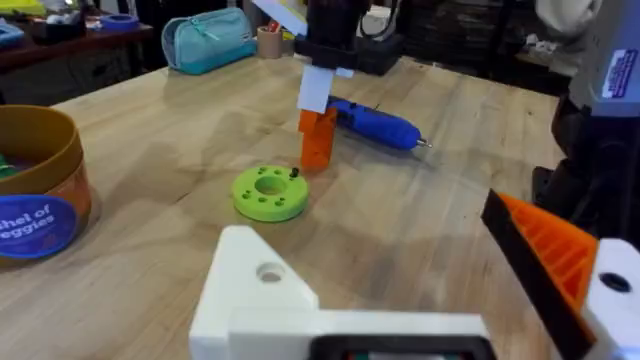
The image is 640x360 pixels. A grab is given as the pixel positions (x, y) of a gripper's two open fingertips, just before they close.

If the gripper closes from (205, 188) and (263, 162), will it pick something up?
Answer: No

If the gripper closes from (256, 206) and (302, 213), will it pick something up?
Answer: No

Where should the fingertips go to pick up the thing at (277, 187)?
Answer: [[249, 223], [311, 194]]

